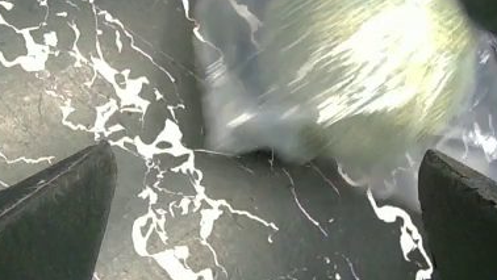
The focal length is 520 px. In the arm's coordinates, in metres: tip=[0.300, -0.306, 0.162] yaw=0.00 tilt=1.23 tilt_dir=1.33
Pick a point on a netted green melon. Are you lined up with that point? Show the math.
Netted green melon: pixel (371, 46)
Where the gripper would land if it went straight down: (106, 198)
Gap right in the image: about 0.087 m
Gap up in the image: about 0.069 m
Image right, in the arm's axes = (cos(yaw), sin(yaw)) = (cos(0.00), sin(0.00)) = (1.000, 0.000)
Image up, in the arm's axes = (-sin(yaw), cos(yaw)) = (0.000, 1.000)
Move = gap right * image right + gap up * image up = 0.087 * (1.000, 0.000) + 0.069 * (0.000, 1.000) = (0.087, 0.069) m
Target = tip + move = (0.300, -0.306) + (0.087, 0.069) = (0.387, -0.237) m
Length of the move = sqrt(0.087^2 + 0.069^2) = 0.111 m
Lined up (within 0.02 m)? 0.111 >= 0.02, so no
